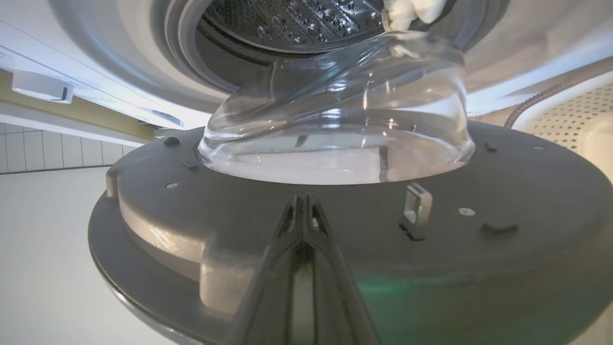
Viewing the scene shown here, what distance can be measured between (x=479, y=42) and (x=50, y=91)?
0.491 m

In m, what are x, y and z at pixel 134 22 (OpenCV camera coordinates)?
(-0.145, -0.128, 0.192)

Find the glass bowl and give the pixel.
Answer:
(335,120)

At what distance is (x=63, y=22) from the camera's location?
0.179 metres

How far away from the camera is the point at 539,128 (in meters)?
0.376

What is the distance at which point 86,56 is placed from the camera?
228mm

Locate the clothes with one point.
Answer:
(411, 10)

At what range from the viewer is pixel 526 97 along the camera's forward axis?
1.232ft

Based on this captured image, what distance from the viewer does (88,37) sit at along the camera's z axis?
0.661 ft

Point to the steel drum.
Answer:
(296,24)

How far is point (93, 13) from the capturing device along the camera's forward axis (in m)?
0.177

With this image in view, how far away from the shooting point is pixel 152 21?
0.192m

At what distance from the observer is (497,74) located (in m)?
0.304

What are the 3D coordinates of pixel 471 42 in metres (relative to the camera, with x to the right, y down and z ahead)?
(0.183, -0.142, 0.247)
